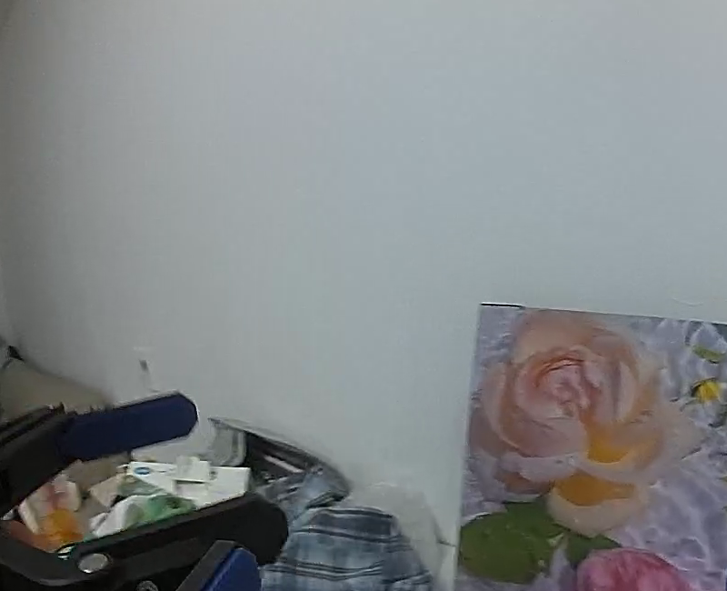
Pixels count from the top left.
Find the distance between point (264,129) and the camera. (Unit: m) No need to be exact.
0.71 meters.
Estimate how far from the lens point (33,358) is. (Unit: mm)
2072 millimeters.
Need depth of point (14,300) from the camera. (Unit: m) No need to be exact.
2.20 meters.
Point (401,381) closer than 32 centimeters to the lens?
Nope.
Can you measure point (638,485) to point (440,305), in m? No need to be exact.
0.27 meters.
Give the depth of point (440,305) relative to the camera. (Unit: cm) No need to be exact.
55 centimeters.
